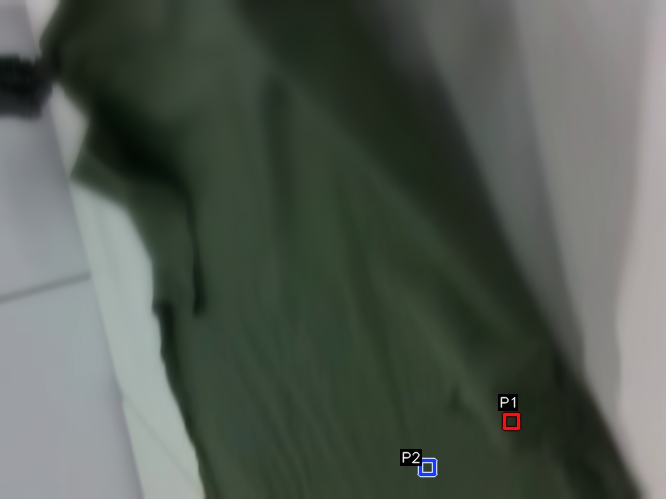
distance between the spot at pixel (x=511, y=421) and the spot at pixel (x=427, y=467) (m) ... 0.083
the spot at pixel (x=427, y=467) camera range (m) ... 0.299
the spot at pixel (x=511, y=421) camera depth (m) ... 0.229
